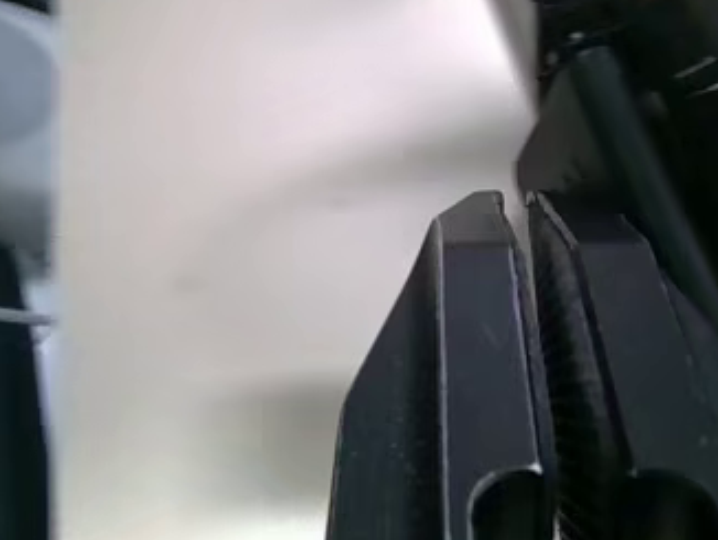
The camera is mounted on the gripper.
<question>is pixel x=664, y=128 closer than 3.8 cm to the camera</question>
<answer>no</answer>
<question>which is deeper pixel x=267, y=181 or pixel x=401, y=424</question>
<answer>pixel x=267, y=181</answer>
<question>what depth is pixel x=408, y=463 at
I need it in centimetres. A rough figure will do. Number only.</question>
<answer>6</answer>
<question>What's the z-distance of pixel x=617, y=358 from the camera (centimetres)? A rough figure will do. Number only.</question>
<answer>7</answer>
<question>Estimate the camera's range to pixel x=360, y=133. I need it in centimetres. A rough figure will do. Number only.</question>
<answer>13</answer>
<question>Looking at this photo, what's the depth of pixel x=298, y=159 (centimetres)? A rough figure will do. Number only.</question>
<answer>13</answer>
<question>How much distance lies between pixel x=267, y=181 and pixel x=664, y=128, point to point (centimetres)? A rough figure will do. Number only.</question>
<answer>6</answer>
